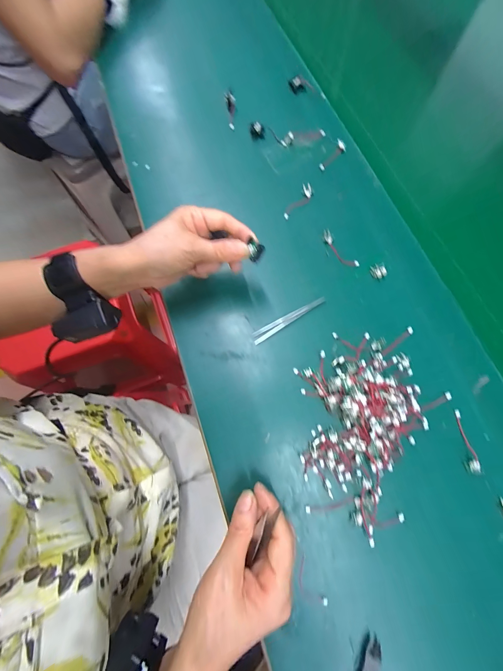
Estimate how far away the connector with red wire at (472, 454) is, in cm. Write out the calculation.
Edge pixels: (458, 410), (474, 473)
Actual span across the line of sight ≈ 7.1 cm
Apparent span = √((474 - 458)² + (473 - 410)²) = 65 px
Focal length ≈ 280 px
Depth = focal length × actual span / apparent span = 280 × 7.1 / 65 = 30.6 cm
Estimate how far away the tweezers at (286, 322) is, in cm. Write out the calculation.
Edge pixels: (253, 340), (324, 297)
Actual span across the line of sight ≈ 10.3 cm
Apparent span = √((324 - 253)² + (340 - 297)²) = 83 px
Depth = focal length × actual span / apparent span = 280 × 10.3 / 83 = 34.7 cm
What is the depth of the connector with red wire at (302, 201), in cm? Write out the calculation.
Edge pixels: (310, 184), (285, 220)
Actual span across the line of sight ≈ 6.1 cm
Apparent span = √((310 - 285)² + (220 - 184)²) = 44 px
Depth = focal length × actual span / apparent span = 280 × 6.1 / 44 = 38.8 cm
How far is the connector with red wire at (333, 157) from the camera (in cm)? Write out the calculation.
Edge pixels: (343, 142), (321, 171)
Actual span across the line of sight ≈ 5.5 cm
Apparent span = √((343 - 321)² + (171 - 142)²) = 36 px
Depth = focal length × actual span / apparent span = 280 × 5.5 / 36 = 42.8 cm
